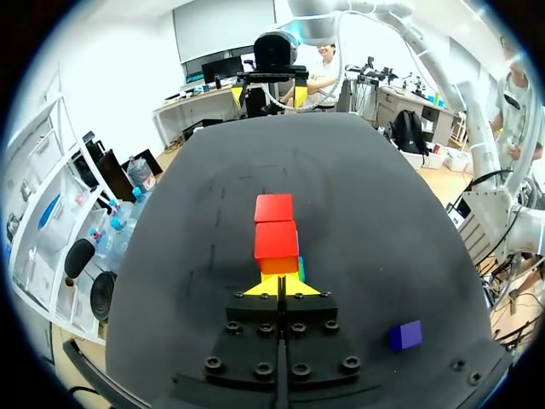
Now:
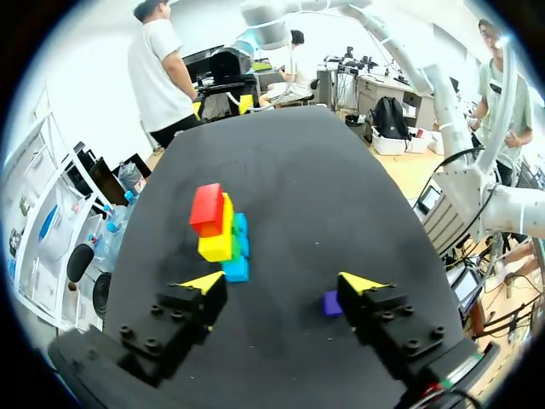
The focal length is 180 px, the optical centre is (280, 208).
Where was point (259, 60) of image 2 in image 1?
hidden
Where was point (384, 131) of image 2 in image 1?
[403, 145]
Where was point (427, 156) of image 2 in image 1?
[443, 172]
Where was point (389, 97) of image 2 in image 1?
[409, 111]
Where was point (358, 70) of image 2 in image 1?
[379, 81]
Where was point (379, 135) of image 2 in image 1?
[398, 148]
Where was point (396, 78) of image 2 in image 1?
[414, 92]
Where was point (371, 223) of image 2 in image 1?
[427, 245]
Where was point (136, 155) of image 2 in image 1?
[147, 151]
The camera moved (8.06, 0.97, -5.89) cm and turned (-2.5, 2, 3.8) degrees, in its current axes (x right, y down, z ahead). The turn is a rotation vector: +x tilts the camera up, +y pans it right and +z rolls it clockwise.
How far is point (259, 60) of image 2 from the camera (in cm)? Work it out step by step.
Match in image 1: hidden, so can't triangulate
Depth by eye ≈ 193.7 cm
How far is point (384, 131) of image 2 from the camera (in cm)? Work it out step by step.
Match in image 1: (403, 145)
Lens distortion: too large to triangulate
Depth by eye ≈ 149.4 cm
